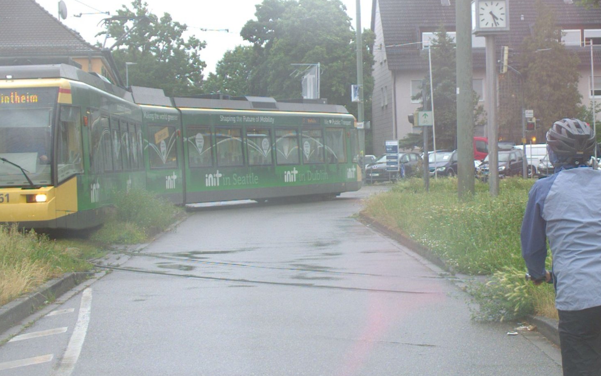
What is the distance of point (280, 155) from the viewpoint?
146ft

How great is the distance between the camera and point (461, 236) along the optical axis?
786 inches

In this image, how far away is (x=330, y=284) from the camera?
16.2m

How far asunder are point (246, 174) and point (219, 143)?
1667 mm

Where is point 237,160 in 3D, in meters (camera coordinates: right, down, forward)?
(-1.89, -0.82, 42.04)

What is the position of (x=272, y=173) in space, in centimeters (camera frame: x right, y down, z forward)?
(-88, -44, 4374)

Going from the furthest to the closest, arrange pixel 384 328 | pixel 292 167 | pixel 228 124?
pixel 292 167, pixel 228 124, pixel 384 328

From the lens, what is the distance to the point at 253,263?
64.8 ft

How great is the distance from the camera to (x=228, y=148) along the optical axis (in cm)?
4162

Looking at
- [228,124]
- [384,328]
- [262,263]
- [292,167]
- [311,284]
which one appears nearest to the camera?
[384,328]

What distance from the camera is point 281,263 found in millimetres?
19696

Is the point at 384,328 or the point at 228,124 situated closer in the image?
the point at 384,328

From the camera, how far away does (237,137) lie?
42.0 meters

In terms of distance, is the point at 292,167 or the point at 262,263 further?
the point at 292,167

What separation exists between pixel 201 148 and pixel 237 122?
2159mm

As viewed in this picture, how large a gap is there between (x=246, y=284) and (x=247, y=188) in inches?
1029

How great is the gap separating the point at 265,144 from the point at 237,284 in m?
27.2

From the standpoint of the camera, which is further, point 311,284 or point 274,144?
point 274,144

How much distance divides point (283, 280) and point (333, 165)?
30.5 metres

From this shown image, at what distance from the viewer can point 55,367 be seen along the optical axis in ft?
29.6

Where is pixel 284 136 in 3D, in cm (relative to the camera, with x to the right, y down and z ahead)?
(-51, -163, 4453)

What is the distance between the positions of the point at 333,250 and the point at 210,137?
18.9 metres

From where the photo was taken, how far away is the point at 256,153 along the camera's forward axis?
1689 inches
